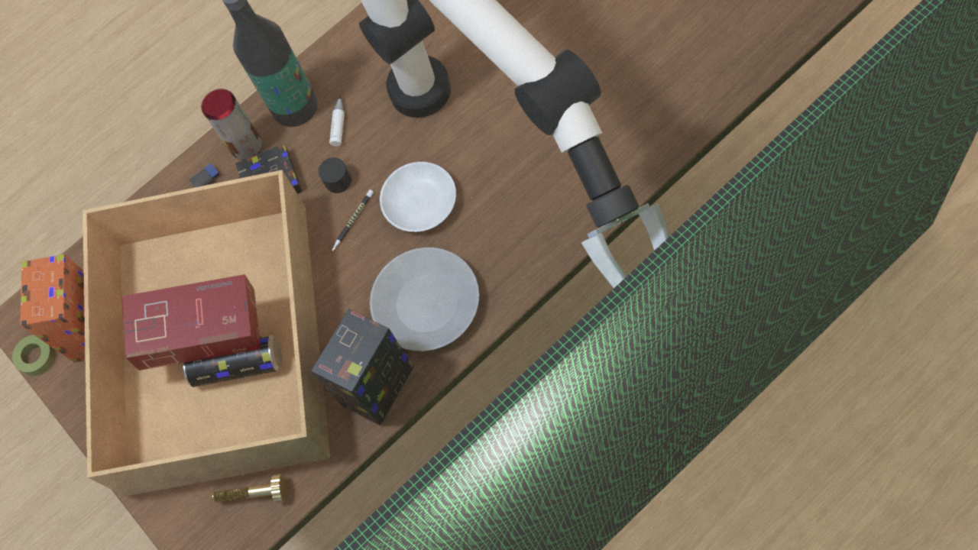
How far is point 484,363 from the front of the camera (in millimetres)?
2532

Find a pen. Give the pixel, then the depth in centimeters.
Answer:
[353, 218], 181.6 centimeters

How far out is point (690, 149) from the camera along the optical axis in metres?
1.790

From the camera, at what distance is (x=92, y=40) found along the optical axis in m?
2.996

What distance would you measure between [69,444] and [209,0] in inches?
44.86

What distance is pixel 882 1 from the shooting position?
2728 millimetres

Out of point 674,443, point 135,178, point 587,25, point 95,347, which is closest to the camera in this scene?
point 95,347

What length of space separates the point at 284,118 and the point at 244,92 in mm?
1051

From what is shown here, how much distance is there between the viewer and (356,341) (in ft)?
5.142

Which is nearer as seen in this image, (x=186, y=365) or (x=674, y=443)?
(x=186, y=365)

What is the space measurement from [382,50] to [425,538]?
27.48 inches

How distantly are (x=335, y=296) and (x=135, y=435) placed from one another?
34.8cm

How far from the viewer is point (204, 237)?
6.051 feet

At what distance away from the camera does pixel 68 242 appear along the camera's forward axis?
278.4cm

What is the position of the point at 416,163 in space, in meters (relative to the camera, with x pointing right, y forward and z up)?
(-0.109, 1.819, 0.168)

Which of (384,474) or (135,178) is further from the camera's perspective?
(135,178)

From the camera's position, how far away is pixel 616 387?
1569 millimetres

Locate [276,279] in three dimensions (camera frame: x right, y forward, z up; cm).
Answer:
(-31.8, 180.0, -0.7)
